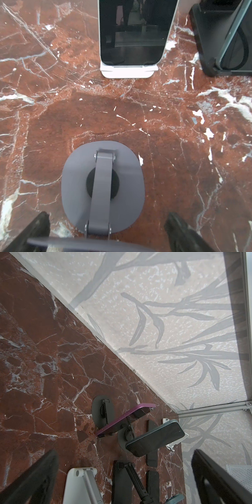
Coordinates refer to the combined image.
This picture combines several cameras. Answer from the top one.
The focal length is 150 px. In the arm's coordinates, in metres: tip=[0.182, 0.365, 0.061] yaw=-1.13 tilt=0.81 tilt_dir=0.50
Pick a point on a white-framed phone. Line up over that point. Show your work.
White-framed phone: at (133, 32)
Going straight down, the gripper lands at: (106, 213)
Error right in the picture ≈ 0.030 m
Error up in the picture ≈ 0.154 m
Picture right, in the arm's axes = (cos(yaw), sin(yaw)) = (cos(-1.13), sin(-1.13)) = (0.427, -0.904)
Picture up, in the arm's axes = (-sin(yaw), cos(yaw)) = (0.904, 0.427)
Move = error right · picture right + error up · picture up = 0.030 · (0.427, -0.904) + 0.154 · (0.904, 0.427) = (0.152, 0.039) m
Goal = tip + move = (0.182, 0.365) + (0.152, 0.039) = (0.334, 0.404) m
Length of the move = √(0.152² + 0.039²) = 0.157 m
Lined up before the move (within 0.02 m)? 0.157 ≥ 0.02, so no
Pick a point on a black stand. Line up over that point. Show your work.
Black stand: at (204, 38)
Going straight down, the gripper lands at: (106, 213)
Error right in the picture ≈ 0.133 m
Error up in the picture ≈ 0.195 m
Picture right, in the arm's axes = (cos(yaw), sin(yaw)) = (cos(-1.13), sin(-1.13)) = (0.427, -0.904)
Picture up, in the arm's axes = (-sin(yaw), cos(yaw)) = (0.904, 0.427)
Move = error right · picture right + error up · picture up = 0.133 · (0.427, -0.904) + 0.195 · (0.904, 0.427) = (0.233, -0.037) m
Goal = tip + move = (0.182, 0.365) + (0.233, -0.037) = (0.415, 0.328) m
Length of the move = √(0.233² + (-0.037)²) = 0.236 m
Lined up before the move (within 0.02 m)? 0.236 ≥ 0.02, so no
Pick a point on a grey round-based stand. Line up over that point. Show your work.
Grey round-based stand: at (102, 186)
Going straight down, the gripper lands at: (106, 213)
Error right in the picture ≈ -0.004 m
Error up in the picture ≈ 0.020 m
Picture right, in the arm's axes = (cos(yaw), sin(yaw)) = (cos(-1.13), sin(-1.13)) = (0.427, -0.904)
Picture up, in the arm's axes = (-sin(yaw), cos(yaw)) = (0.904, 0.427)
Move = error right · picture right + error up · picture up = -0.004 · (0.427, -0.904) + 0.020 · (0.904, 0.427) = (0.016, 0.012) m
Goal = tip + move = (0.182, 0.365) + (0.016, 0.012) = (0.198, 0.377) m
Length of the move = √(0.016² + 0.012²) = 0.02000 m
Lined up before the move (within 0.02 m)? 0.02000 ≥ 0.02, so no
